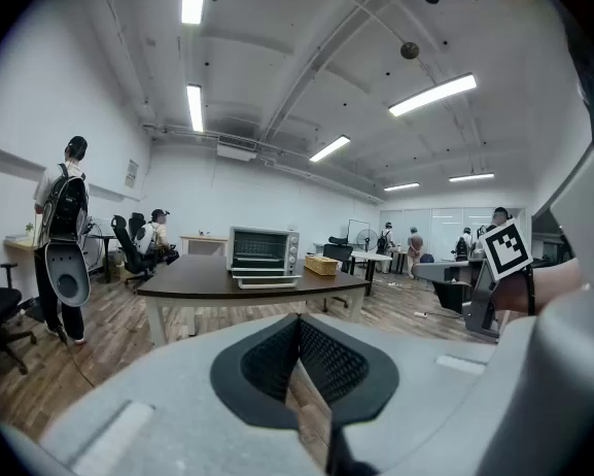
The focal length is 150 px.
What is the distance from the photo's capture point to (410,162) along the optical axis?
4.283 meters

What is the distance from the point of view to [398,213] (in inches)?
219.98

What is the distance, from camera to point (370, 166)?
16.735ft

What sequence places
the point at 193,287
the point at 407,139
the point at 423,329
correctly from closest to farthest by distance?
the point at 193,287 < the point at 423,329 < the point at 407,139

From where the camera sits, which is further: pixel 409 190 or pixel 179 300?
pixel 409 190

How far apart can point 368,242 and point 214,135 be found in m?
5.828

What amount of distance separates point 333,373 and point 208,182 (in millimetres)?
4571

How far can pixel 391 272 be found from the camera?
491.2cm

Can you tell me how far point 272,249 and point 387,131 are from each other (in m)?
4.144

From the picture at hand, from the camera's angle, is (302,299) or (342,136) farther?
(342,136)

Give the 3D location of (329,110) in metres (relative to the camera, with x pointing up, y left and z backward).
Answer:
(2.743, -0.708, -2.779)

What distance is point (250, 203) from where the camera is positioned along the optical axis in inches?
165.77

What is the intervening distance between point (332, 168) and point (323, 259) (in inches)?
188.02

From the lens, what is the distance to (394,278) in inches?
161.27

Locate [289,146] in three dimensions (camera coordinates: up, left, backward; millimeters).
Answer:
(2733, 214, -4281)

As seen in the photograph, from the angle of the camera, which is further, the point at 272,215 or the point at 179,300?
the point at 272,215

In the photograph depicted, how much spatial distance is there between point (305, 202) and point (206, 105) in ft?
12.172

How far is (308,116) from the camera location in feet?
10.002

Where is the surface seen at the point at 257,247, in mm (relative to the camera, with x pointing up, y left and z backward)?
(-72, 287, -1119)

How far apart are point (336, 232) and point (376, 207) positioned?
261.3 centimetres

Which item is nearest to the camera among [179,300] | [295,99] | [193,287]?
[179,300]

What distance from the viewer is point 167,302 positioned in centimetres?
47.6

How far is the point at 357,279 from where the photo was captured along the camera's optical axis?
986 millimetres
